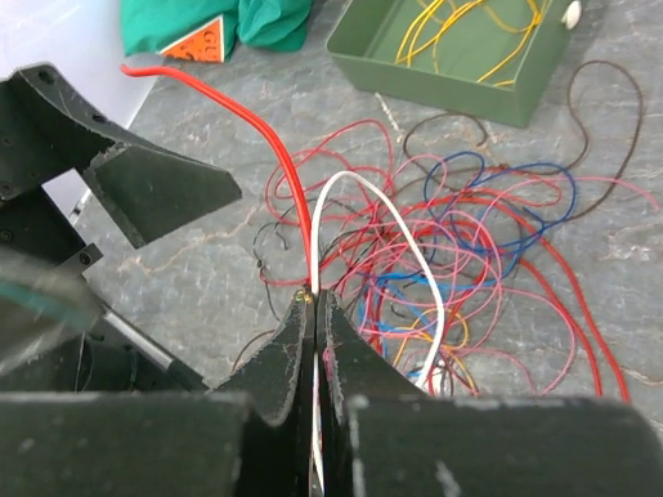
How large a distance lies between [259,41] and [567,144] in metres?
0.347

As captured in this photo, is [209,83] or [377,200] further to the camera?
[209,83]

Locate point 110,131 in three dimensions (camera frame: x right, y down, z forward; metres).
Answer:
(-0.102, -0.054, 0.227)

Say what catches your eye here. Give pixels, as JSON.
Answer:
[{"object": "red cable", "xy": [255, 122]}, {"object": "white cable", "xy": [403, 227]}]

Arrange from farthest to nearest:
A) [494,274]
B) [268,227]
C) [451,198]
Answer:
1. [268,227]
2. [451,198]
3. [494,274]

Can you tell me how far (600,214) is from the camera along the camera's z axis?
0.377 metres

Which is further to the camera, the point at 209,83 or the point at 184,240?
the point at 209,83

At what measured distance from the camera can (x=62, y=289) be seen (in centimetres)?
14.3

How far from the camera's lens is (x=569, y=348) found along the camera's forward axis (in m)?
0.357

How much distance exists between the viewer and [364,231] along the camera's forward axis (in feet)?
1.508

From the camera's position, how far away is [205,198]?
0.737 feet

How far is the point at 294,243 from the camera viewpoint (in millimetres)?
494

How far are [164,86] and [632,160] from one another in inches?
22.46

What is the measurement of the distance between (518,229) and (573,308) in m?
0.073

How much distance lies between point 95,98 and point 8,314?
0.654 meters

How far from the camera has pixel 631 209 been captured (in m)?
0.369

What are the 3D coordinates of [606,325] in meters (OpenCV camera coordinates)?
(0.192, 0.053, 0.352)

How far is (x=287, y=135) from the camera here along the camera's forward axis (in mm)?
546
